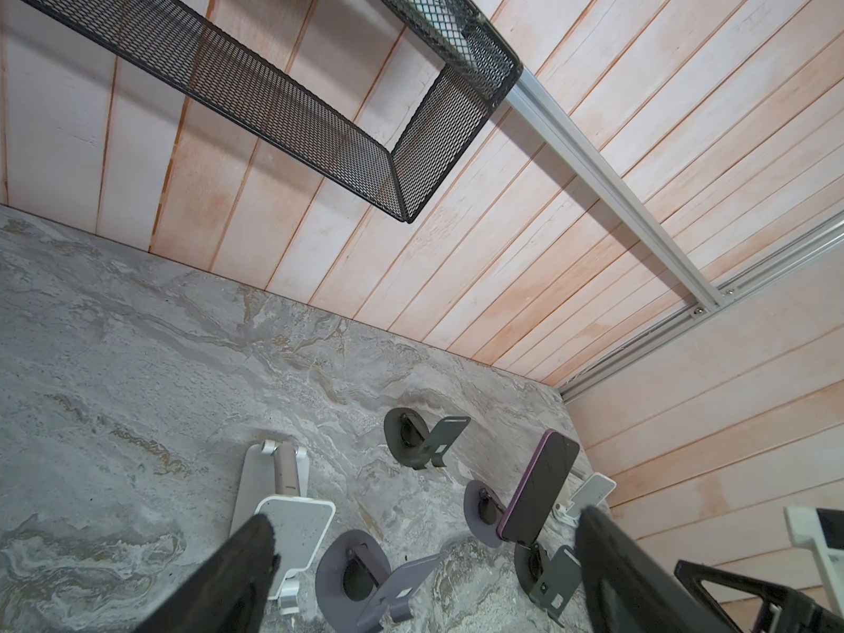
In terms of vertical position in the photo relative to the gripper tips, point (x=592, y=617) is further down.
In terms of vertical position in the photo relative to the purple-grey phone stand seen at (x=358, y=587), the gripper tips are further up.
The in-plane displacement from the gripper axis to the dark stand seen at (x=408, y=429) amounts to 0.018 m left and 0.264 m down.
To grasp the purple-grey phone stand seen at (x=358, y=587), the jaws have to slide left.
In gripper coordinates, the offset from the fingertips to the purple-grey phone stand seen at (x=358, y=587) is 0.062 m left, 0.290 m down and 0.149 m forward.
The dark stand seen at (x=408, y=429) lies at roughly 0.510 m from the camera.
